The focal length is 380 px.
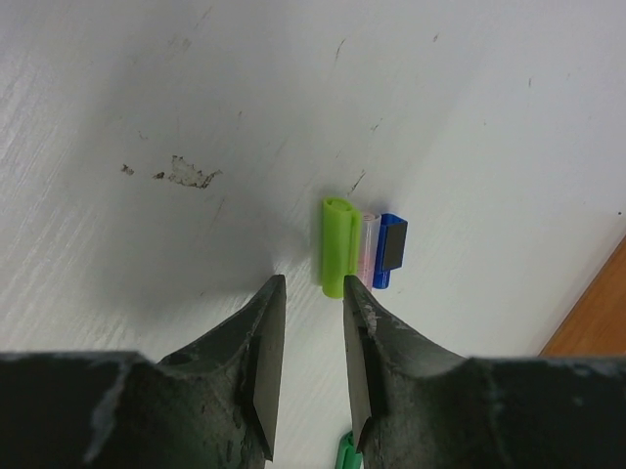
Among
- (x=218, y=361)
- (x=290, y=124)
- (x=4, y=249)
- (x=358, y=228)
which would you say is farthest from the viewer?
(x=358, y=228)

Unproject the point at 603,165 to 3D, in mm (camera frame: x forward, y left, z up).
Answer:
(259, -195, 47)

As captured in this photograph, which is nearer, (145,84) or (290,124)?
(145,84)

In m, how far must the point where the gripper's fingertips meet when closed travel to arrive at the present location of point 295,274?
0.008

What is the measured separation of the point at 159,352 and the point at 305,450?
11.3 centimetres

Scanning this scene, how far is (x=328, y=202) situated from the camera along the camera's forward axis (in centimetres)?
14.4

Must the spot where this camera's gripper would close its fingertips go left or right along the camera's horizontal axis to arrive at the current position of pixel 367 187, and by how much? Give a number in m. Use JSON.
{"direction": "right", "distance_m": 0.022}

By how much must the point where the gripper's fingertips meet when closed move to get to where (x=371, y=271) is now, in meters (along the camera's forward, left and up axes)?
(0.016, -0.025, 0.003)

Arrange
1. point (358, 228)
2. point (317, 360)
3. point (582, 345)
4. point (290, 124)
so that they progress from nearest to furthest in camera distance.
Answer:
point (290, 124)
point (358, 228)
point (317, 360)
point (582, 345)

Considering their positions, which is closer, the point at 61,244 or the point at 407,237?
the point at 61,244

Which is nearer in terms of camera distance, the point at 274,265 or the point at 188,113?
the point at 188,113

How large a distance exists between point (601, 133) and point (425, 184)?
0.505 feet

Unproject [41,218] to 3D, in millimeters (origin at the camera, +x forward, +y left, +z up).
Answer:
(99, 72, 4)

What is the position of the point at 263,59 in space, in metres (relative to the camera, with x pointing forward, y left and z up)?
(0.113, 0.016, 0.052)

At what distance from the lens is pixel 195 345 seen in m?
0.082

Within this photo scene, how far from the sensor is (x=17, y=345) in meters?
0.107

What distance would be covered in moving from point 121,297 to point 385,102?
0.373ft

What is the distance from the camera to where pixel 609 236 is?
31.7 cm

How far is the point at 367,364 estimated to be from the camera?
0.075m

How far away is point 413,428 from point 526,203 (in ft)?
0.685

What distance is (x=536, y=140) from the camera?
20.5 cm

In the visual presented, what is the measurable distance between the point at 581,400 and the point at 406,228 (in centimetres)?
13.2

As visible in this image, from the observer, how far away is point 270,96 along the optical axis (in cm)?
11.9

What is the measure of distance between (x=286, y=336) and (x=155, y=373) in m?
0.128

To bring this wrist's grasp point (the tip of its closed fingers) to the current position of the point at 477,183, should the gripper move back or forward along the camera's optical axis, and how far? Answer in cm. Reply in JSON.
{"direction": "forward", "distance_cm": 4.3}

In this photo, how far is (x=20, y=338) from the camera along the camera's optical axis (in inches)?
4.21

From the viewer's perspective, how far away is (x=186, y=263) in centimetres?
12.5
